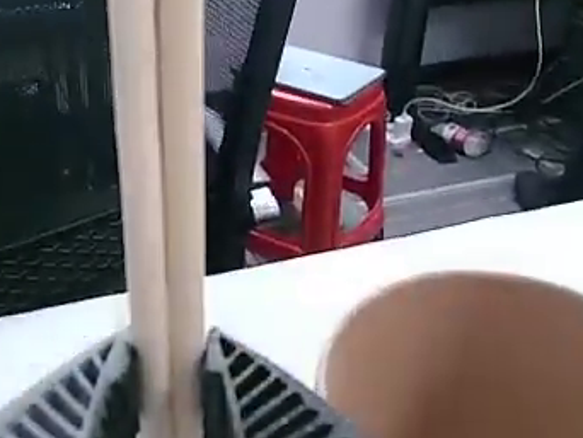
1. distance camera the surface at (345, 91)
114.6 cm.
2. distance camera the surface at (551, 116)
202.9 cm.
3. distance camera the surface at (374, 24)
207.0 cm.
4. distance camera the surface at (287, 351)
40.0 cm.
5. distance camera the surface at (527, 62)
217.4 cm.
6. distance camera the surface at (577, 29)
192.8 cm.
